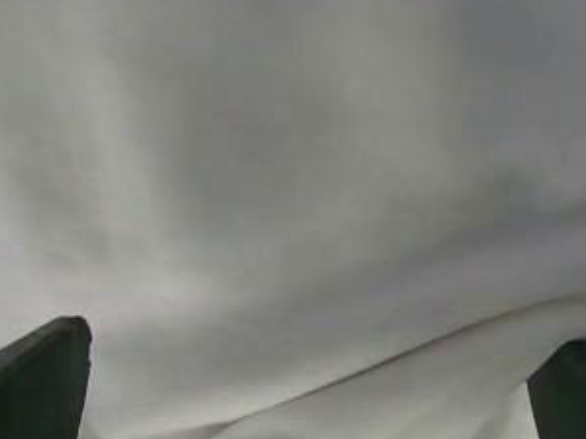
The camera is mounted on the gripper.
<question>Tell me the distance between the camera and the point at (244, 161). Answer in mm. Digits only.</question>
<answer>141</answer>
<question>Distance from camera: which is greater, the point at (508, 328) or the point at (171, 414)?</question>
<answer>point at (171, 414)</answer>
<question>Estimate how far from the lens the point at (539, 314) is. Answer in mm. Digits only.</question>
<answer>139</answer>
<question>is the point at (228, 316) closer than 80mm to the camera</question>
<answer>No</answer>
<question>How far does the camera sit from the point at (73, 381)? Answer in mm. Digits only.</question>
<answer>143</answer>
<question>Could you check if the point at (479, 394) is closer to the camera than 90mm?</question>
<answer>No</answer>
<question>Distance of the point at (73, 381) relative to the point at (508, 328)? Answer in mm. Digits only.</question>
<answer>82</answer>
